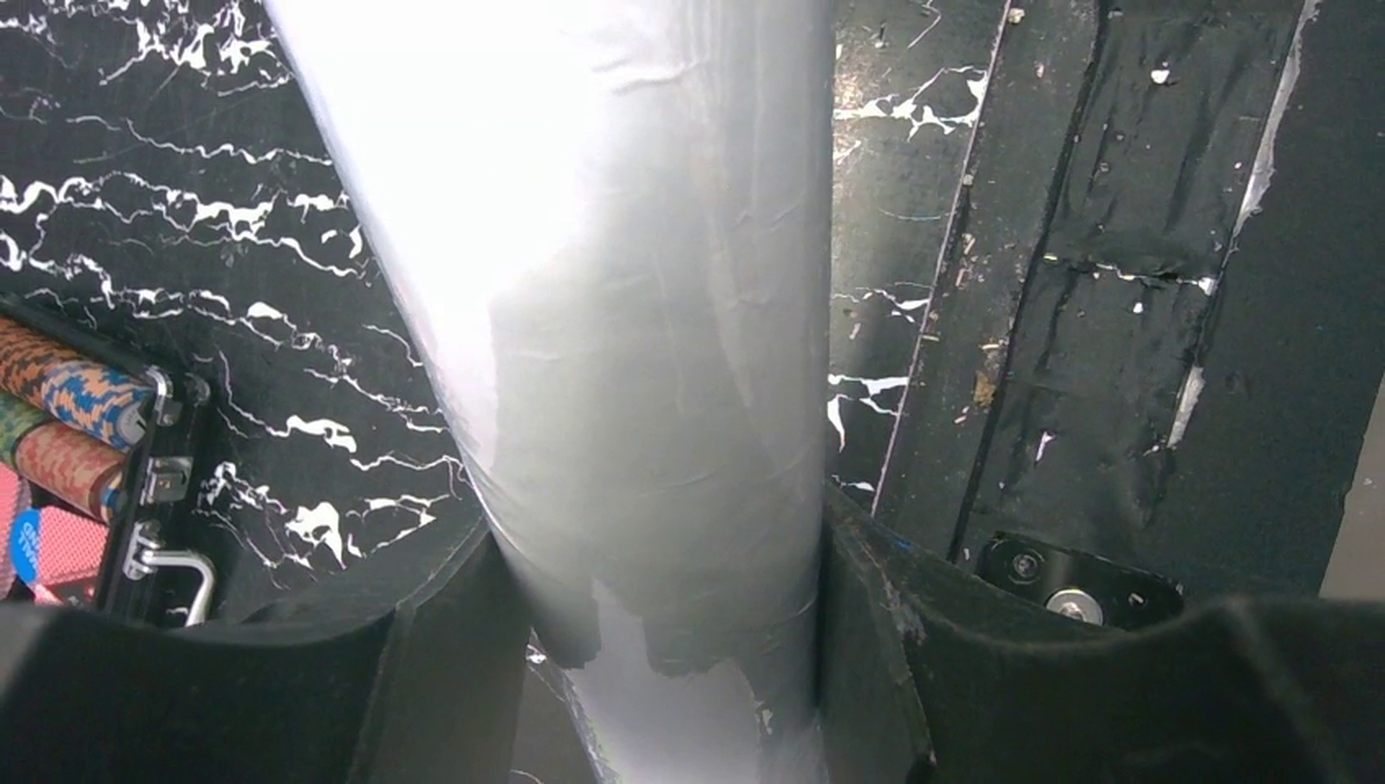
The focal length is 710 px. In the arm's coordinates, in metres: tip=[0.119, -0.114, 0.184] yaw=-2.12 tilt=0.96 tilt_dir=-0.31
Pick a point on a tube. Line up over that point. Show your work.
Tube: at (578, 142)
Going straight down, the gripper lands at: (799, 453)
Offset right in the picture ≈ 0.022 m, after correcting for the viewing angle (in raw pixels, the point is left of the landing spot)
Offset up in the picture ≈ 0.036 m
Picture right, in the arm's axes = (cos(yaw), sin(yaw)) = (cos(-2.12), sin(-2.12)) = (-0.522, -0.853)
Picture up, in the arm's axes = (-sin(yaw), cos(yaw)) = (0.853, -0.522)
Move = offset right × picture right + offset up × picture up = 0.022 × (-0.522, -0.853) + 0.036 × (0.853, -0.522) = (0.019, -0.038) m
Target = tip + move = (0.119, -0.114) + (0.019, -0.038) = (0.138, -0.152) m
Length of the move = √(0.019² + (-0.038)²) = 0.042 m
Lined up to begin with (within 0.02 m)? 0.042 ≥ 0.02, so no
